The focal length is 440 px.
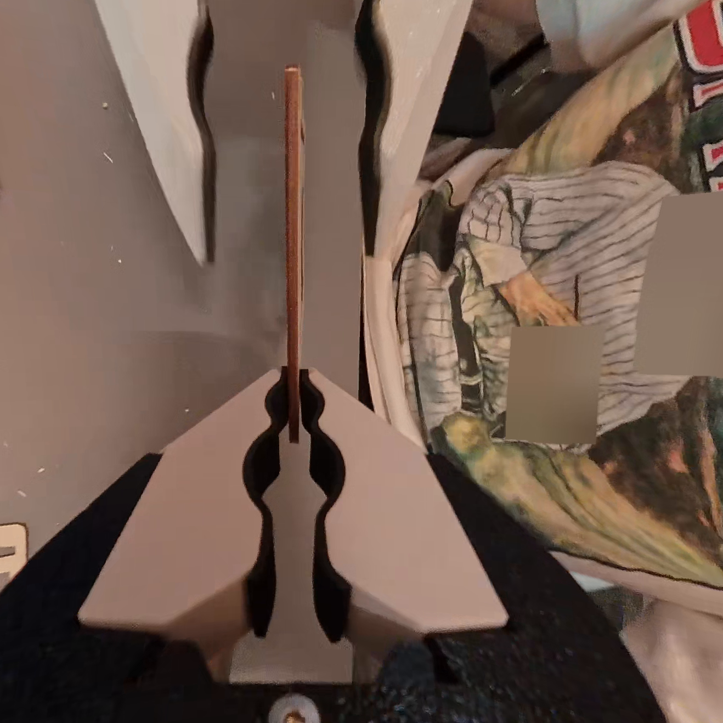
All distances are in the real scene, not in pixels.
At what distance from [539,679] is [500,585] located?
0.57 inches

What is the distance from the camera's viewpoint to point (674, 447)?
277 millimetres

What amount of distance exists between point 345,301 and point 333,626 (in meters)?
0.243

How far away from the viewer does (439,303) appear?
0.355 metres

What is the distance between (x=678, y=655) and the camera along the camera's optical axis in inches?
9.93

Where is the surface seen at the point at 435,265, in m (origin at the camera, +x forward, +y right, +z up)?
(0.373, 0.053, 0.071)

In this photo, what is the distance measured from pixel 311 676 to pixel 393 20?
29.6 centimetres

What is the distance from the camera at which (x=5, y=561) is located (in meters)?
0.156

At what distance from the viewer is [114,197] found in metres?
0.215

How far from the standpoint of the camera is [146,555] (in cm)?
6.5

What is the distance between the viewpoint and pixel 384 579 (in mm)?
67

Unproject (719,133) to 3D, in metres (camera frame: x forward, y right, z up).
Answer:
(0.285, 0.184, 0.116)

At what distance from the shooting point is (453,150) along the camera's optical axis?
47.9cm

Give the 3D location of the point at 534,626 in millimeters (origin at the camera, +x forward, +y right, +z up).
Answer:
(64, 25, -39)

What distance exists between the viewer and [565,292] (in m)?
0.327
